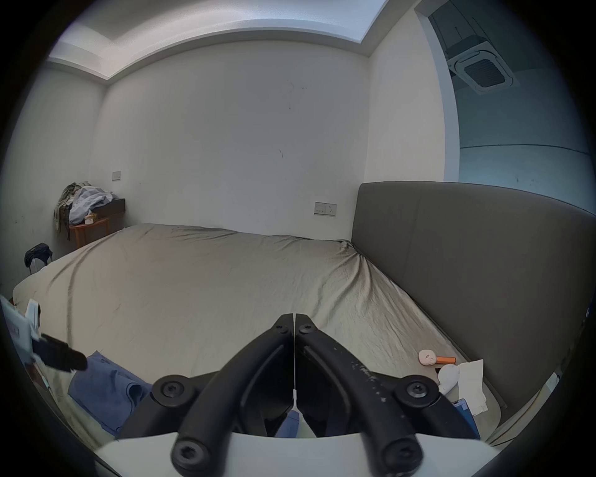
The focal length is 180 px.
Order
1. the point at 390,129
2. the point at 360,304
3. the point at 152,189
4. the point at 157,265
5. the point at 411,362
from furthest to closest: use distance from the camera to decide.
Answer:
1. the point at 152,189
2. the point at 390,129
3. the point at 157,265
4. the point at 360,304
5. the point at 411,362

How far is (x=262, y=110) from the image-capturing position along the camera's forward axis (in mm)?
1123

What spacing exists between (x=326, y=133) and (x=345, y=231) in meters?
0.810

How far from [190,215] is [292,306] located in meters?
1.231

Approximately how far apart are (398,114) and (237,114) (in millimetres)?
1162

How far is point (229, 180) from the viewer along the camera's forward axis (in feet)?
4.129

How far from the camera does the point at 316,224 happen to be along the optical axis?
140.1cm

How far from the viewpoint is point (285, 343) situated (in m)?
0.078

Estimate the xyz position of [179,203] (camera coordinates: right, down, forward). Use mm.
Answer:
(-1019, -307, 1266)

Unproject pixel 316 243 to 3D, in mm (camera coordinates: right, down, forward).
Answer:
(137, 32, 1320)

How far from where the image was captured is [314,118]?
1.171 metres

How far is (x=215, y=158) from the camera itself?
1.200m

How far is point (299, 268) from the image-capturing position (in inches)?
33.56

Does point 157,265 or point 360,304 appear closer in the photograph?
point 360,304

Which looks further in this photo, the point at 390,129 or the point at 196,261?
the point at 390,129

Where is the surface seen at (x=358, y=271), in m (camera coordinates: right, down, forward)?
(0.317, 0.170, 0.879)

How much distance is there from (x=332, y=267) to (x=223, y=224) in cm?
94.4

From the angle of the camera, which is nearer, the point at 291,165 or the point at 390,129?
the point at 390,129

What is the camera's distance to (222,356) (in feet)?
1.074

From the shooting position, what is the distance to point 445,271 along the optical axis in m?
0.451

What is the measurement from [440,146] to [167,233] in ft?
5.651

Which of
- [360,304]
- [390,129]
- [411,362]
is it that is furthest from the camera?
[390,129]

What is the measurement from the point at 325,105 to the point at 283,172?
26.23 inches
